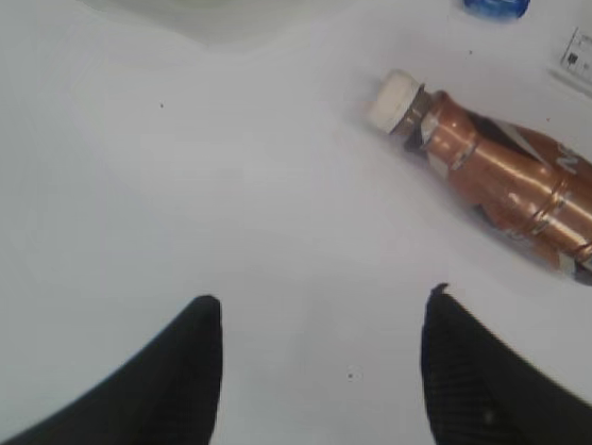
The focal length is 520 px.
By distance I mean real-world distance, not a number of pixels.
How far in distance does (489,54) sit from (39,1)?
0.261 meters

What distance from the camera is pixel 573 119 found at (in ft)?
1.044

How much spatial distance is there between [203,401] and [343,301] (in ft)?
0.686

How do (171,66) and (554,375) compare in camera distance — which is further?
(554,375)

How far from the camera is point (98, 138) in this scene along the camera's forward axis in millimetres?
295

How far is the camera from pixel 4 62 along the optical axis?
28.9 cm

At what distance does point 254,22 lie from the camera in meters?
0.300

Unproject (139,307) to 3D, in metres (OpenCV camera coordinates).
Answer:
(-0.087, 0.047, 0.299)

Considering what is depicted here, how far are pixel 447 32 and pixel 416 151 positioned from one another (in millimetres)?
87

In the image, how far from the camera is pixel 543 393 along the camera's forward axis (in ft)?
0.261

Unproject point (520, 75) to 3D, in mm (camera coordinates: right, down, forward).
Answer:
(138, -90, 314)

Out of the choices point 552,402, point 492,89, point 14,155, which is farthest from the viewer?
point 492,89

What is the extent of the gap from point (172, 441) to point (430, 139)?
0.710ft

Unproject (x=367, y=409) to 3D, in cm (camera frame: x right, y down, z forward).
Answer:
(4.2, 10.8, 31.2)

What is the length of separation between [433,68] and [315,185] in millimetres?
101

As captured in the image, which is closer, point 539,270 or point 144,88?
point 144,88

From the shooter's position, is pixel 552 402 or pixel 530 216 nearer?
pixel 552 402

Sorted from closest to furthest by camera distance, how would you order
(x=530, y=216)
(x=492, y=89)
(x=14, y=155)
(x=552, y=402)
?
(x=552, y=402) < (x=530, y=216) < (x=14, y=155) < (x=492, y=89)

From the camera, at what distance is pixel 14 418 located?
0.295m

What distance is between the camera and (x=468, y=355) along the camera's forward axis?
91 mm

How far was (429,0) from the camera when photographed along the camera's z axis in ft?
1.011

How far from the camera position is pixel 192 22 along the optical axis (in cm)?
29.7

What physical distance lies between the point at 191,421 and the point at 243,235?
0.207m
